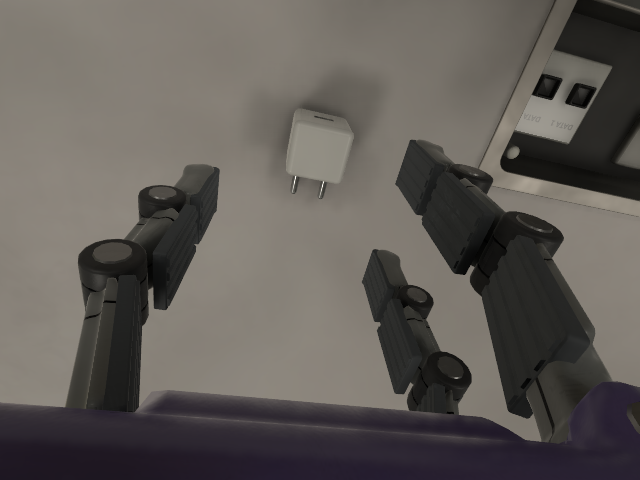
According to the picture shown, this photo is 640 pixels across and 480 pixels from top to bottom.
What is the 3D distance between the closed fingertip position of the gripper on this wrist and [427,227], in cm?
4.9

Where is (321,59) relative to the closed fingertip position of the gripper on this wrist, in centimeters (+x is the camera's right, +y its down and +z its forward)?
(0.7, -10.5, 8.0)

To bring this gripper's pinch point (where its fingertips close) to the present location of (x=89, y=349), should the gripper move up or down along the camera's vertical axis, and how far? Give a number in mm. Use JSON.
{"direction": "down", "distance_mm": 28}

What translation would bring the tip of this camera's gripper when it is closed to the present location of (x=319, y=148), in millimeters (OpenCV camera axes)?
(6, -47, 68)

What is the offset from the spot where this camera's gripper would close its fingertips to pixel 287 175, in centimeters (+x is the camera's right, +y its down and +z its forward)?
(-1.7, -4.0, 11.7)

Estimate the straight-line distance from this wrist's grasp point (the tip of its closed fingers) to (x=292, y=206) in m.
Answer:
0.132

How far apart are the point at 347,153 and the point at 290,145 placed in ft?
0.112

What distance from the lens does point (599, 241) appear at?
12.16 inches

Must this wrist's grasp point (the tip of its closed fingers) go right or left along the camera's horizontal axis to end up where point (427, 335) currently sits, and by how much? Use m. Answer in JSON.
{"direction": "right", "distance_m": 0.045}

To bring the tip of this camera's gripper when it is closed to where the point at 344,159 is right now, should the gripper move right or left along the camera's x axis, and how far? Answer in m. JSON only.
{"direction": "right", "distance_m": 0.021}

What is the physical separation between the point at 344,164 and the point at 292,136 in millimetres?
35

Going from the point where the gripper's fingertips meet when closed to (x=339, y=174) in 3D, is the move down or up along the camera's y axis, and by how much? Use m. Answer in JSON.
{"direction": "up", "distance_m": 0.033}

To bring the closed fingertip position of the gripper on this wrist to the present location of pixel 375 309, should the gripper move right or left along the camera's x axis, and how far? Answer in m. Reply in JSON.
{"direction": "right", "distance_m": 0.031}

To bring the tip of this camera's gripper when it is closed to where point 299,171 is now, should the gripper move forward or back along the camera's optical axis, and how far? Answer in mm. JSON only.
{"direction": "forward", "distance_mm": 75}

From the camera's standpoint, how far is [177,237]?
103 millimetres

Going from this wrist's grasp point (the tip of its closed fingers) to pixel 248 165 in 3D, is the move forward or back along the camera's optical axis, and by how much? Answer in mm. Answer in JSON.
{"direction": "forward", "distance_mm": 112}

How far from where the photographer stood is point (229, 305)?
0.322m

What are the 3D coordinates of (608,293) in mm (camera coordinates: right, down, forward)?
(268, 50, 340)

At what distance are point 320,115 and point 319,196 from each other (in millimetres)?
52

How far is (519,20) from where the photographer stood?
8.75 inches
